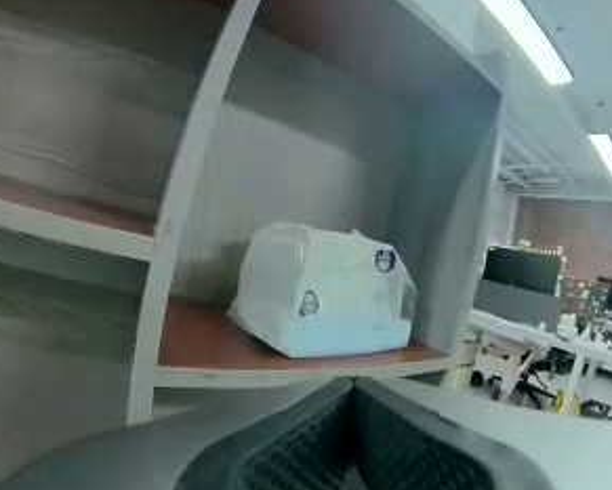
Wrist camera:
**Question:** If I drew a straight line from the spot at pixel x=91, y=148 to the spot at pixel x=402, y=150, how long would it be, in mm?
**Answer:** I get 340 mm.

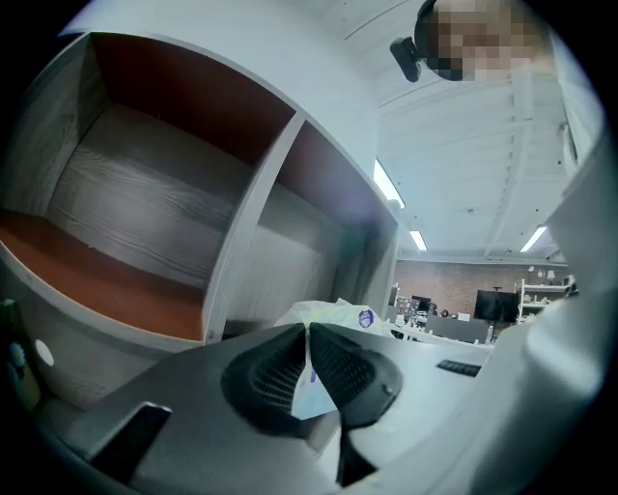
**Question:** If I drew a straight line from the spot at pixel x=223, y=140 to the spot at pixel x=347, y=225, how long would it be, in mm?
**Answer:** I get 303 mm.

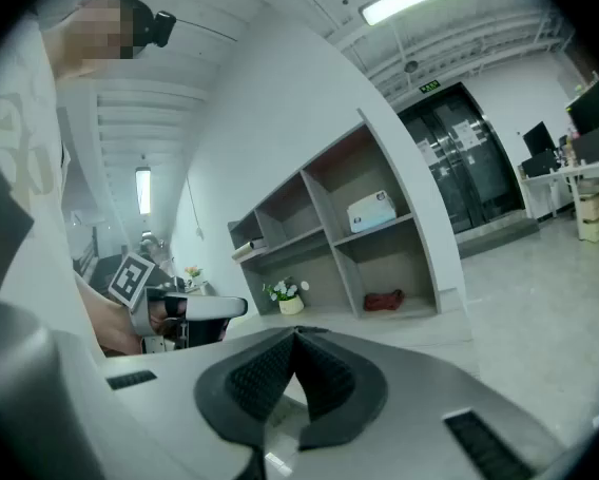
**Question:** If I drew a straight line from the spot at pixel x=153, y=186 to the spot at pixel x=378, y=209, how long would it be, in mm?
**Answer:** I get 3140 mm.

